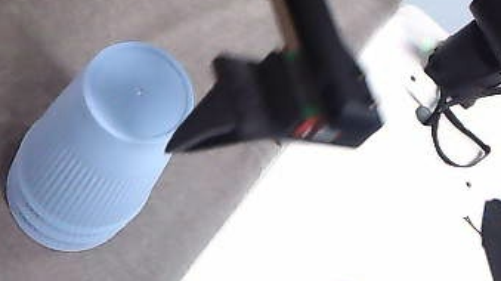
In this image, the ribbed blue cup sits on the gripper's left.
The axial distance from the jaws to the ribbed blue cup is 20 cm.
